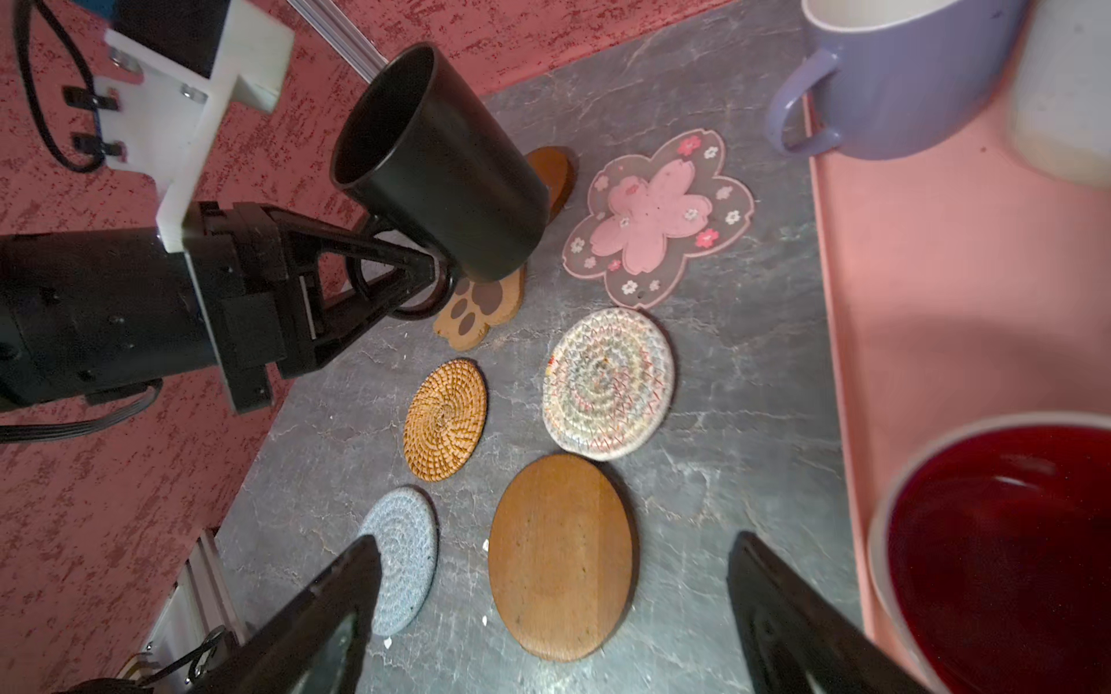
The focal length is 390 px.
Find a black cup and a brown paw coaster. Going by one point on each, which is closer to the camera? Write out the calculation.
Black cup: at (444, 175), depth ~ 18.4 cm
Brown paw coaster: at (474, 313), depth ~ 39.7 cm
Comparison: 18.4 < 39.7
Answer: black cup
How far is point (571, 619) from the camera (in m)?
0.23
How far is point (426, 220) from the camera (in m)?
0.20
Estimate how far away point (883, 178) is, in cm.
22.8
